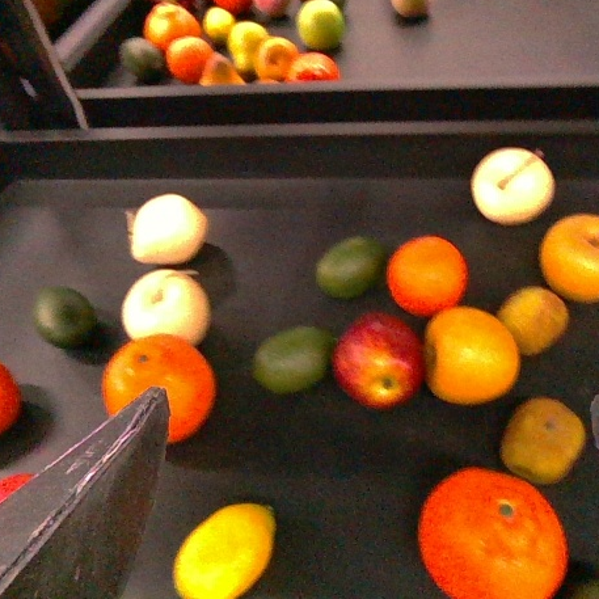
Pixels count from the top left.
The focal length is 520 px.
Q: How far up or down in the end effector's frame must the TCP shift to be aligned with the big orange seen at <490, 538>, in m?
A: down: 0.233
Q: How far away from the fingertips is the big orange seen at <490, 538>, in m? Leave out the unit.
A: 0.284
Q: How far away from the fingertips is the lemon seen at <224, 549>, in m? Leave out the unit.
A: 0.332
